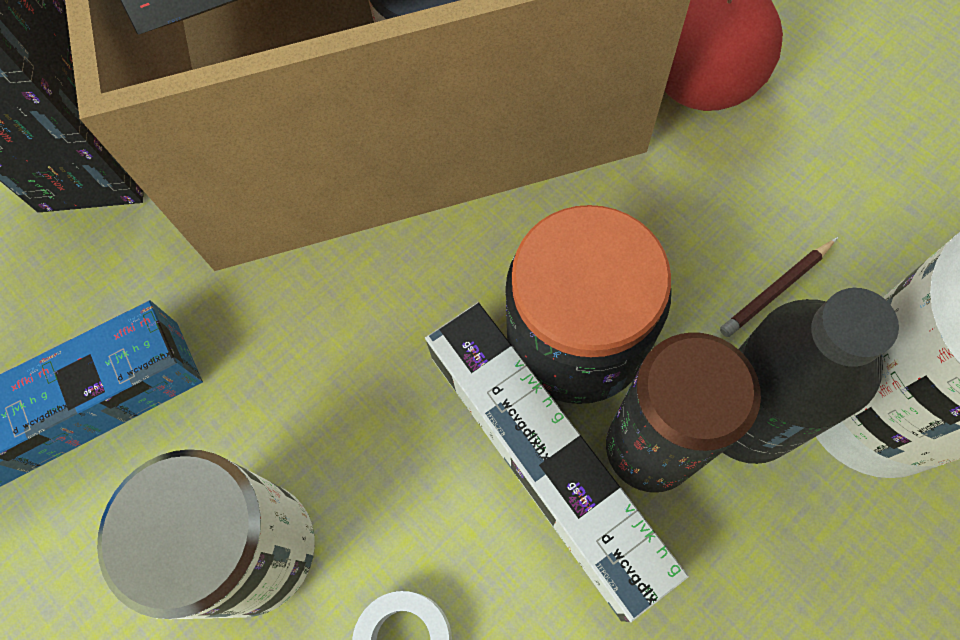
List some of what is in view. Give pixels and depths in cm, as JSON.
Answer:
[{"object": "can", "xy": [203, 539], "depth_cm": 34.6}]

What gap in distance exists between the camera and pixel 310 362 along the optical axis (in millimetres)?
489

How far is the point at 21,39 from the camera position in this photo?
405mm

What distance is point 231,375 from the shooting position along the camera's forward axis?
0.488 meters

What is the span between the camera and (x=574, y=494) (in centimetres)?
41.2

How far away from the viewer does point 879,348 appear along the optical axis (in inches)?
12.30

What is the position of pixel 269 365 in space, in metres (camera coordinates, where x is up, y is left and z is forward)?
(-0.029, 0.132, 0.490)

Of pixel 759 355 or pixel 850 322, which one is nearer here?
pixel 850 322

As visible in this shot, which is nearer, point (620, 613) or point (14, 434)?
point (620, 613)

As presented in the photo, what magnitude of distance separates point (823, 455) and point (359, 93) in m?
0.331

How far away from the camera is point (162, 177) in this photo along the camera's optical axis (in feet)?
1.345

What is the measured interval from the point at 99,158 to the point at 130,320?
0.348 ft

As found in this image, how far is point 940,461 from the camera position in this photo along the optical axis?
1.311ft

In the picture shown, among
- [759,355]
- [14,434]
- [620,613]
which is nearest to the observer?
[759,355]

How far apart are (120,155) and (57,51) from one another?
10.8 centimetres

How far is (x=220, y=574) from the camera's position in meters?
0.341

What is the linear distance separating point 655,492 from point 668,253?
0.506ft

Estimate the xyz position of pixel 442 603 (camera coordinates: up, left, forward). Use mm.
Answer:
(-158, 21, 436)
